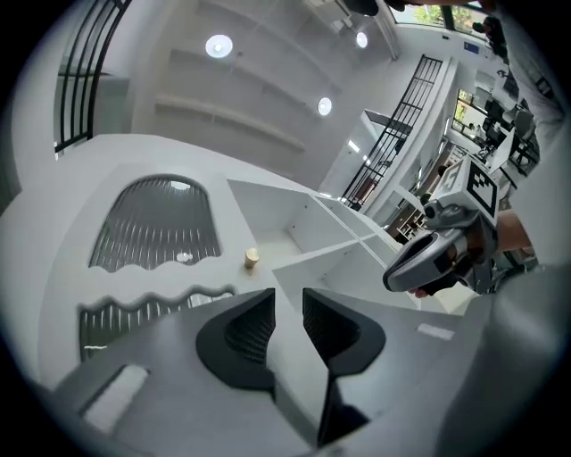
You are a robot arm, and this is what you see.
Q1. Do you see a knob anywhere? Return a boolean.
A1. true

